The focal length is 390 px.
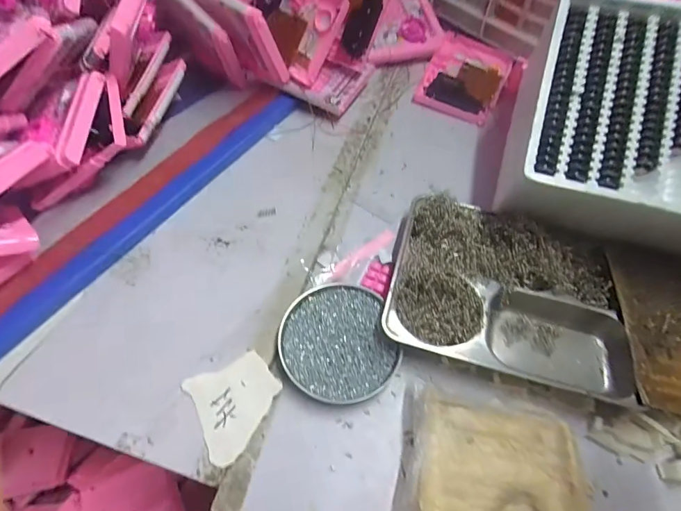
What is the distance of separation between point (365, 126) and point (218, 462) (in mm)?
525

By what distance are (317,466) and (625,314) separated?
0.376 metres

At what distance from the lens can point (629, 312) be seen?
44.2 cm

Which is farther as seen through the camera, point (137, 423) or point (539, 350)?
point (539, 350)

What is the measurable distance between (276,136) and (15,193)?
35.8cm

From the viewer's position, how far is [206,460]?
0.385 meters

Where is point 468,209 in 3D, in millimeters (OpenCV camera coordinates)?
(171, -62, 529)

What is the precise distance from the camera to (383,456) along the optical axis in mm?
397

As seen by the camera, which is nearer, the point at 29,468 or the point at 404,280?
the point at 404,280

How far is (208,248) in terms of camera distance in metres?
0.521

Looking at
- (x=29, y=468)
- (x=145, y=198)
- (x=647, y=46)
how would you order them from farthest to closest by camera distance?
(x=29, y=468)
(x=145, y=198)
(x=647, y=46)

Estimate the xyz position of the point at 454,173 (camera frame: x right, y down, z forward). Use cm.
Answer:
(17.8, -12.7, 61.3)

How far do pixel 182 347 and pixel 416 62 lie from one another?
0.648 meters

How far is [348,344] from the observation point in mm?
453

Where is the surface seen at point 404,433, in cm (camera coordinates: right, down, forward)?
(6.6, 18.6, 41.1)

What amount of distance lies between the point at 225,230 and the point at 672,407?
53.7 centimetres

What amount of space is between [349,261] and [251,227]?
14.3 cm

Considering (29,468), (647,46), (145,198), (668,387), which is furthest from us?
(29,468)

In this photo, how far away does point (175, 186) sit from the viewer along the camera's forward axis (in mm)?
560

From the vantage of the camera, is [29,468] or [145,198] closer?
[145,198]

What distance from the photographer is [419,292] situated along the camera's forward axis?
17.80 inches

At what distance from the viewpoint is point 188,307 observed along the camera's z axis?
1.573 ft

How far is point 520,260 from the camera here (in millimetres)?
468
